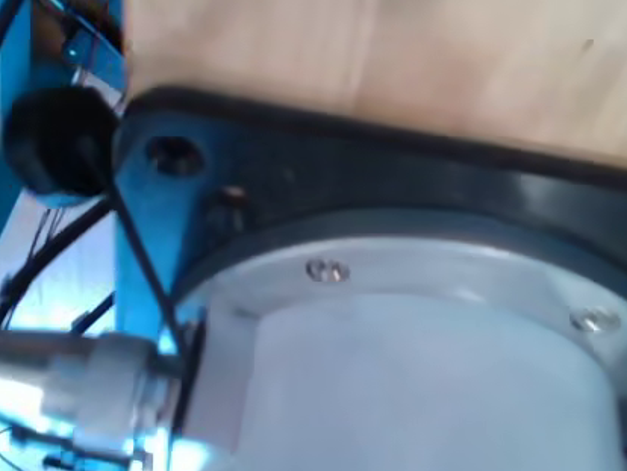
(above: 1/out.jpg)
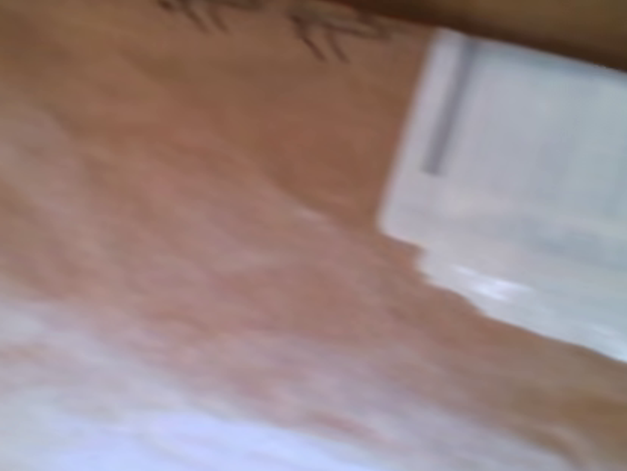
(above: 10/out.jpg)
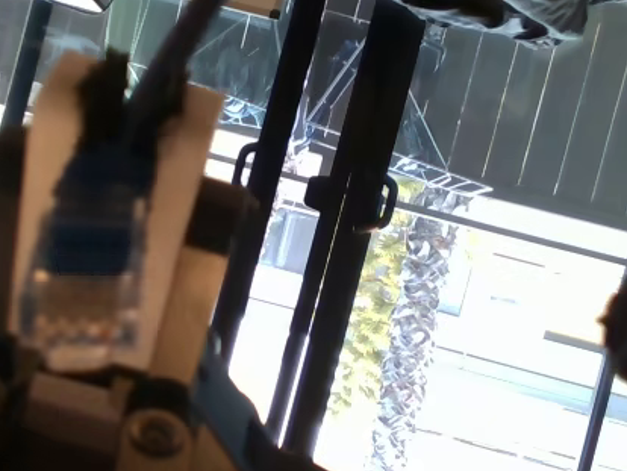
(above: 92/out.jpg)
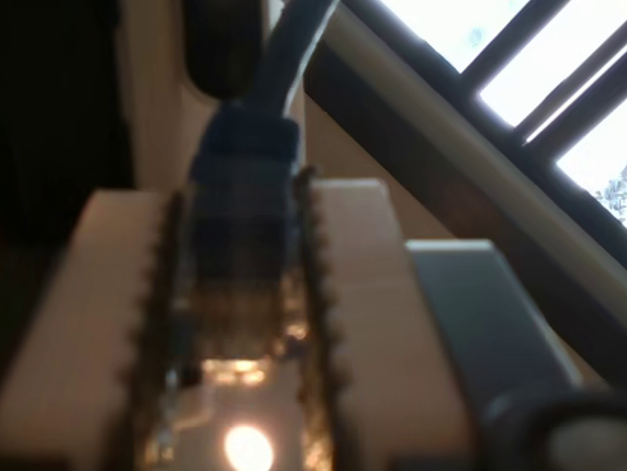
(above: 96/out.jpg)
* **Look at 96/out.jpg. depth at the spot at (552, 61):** 2589mm
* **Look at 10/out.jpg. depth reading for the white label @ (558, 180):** 151mm
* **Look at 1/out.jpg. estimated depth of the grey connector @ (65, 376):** 186mm
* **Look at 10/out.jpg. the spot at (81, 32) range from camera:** 162mm
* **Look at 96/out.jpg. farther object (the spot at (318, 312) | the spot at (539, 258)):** The spot at (539, 258)
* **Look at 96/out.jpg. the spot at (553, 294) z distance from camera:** 2551mm
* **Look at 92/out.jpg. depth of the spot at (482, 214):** 3344mm
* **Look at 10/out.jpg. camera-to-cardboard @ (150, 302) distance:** 172mm
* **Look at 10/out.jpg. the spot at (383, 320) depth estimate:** 162mm
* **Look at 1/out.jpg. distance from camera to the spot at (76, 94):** 190mm
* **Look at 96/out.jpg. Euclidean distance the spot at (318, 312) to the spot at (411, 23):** 2587mm
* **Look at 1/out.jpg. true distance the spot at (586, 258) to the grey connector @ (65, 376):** 105mm
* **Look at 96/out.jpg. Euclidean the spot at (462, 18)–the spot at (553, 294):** 794mm
